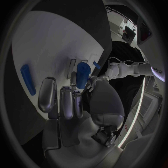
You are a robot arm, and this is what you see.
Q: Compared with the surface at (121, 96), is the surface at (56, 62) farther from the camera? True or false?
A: false
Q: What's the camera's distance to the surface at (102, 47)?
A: Its depth is about 24.1 centimetres.
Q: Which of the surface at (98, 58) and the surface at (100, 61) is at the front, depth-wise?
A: Should be the surface at (98, 58).
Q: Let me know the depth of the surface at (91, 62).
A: Close to 23.4 centimetres.
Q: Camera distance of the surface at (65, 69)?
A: Roughly 12.6 centimetres.
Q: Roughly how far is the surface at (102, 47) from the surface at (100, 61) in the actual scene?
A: Around 17.3 centimetres, point to point.
